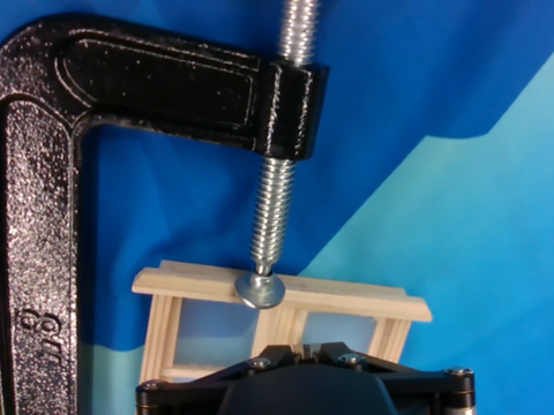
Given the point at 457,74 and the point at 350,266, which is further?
the point at 350,266

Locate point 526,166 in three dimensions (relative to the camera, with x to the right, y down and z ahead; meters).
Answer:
(0.123, -0.020, 0.250)

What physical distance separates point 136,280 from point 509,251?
0.190m

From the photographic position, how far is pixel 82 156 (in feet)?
0.715

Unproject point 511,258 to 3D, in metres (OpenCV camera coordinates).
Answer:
(0.126, 0.028, 0.273)

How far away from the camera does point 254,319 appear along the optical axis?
0.278m

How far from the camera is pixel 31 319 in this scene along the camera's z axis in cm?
25.7

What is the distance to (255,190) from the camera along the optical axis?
24.4cm

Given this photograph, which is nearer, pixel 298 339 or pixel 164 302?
pixel 164 302

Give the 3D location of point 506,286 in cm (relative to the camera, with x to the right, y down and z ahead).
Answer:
(12.6, 4.4, 28.1)

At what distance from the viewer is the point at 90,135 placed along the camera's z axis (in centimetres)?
23.0

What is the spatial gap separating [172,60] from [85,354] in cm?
16.0

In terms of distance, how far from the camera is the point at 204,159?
0.235 meters

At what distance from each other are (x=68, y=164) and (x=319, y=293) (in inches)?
5.03

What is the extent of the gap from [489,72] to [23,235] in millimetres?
219

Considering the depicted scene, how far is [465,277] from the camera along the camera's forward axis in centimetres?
27.6

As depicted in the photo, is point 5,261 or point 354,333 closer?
point 5,261

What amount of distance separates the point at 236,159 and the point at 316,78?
0.184 feet

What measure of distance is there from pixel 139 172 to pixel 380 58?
0.385 feet

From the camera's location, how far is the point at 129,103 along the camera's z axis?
0.698 feet

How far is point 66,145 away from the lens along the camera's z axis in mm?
222

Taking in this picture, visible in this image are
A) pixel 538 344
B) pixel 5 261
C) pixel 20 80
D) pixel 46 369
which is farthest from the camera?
pixel 538 344

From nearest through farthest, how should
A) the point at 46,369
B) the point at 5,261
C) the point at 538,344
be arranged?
the point at 5,261
the point at 46,369
the point at 538,344
